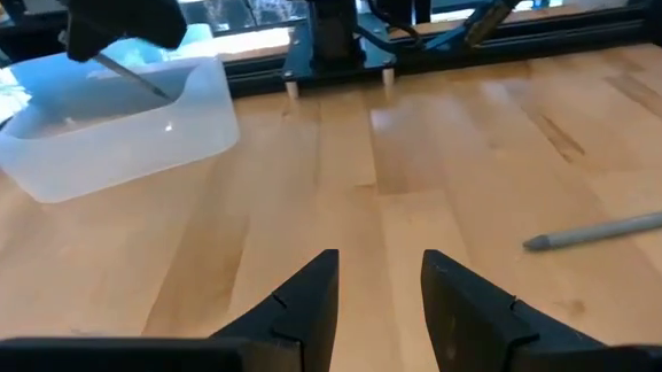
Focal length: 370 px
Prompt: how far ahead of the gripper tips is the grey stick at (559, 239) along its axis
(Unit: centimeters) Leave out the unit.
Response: 9.5

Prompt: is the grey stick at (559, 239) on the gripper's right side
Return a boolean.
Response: True

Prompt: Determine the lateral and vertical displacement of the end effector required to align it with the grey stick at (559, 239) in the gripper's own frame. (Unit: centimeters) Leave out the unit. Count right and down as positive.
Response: 10.9, 3.7

